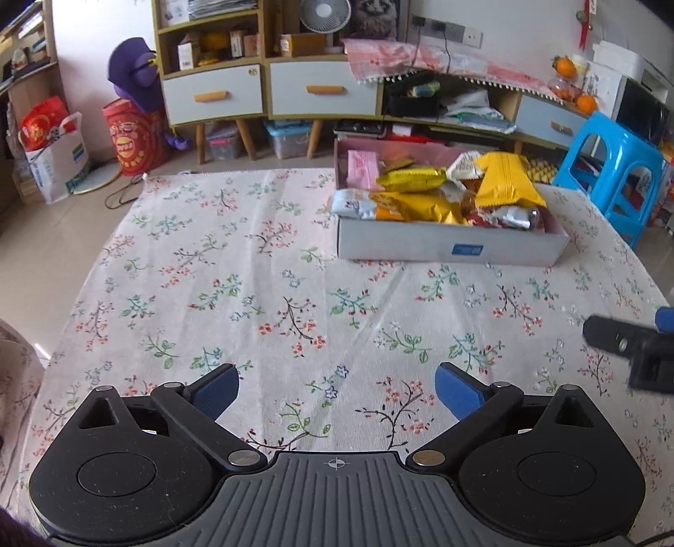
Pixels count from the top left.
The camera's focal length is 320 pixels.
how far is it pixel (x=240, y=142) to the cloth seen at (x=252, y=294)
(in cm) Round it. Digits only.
105

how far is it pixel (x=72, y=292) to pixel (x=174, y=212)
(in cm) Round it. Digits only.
69

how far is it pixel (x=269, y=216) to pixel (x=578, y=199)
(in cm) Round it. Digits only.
53

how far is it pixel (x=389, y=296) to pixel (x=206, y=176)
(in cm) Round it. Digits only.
32

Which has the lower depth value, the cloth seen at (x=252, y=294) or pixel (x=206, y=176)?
cloth seen at (x=252, y=294)

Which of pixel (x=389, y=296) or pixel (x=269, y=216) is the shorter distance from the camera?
pixel (x=389, y=296)

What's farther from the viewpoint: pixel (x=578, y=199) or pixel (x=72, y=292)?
pixel (x=72, y=292)

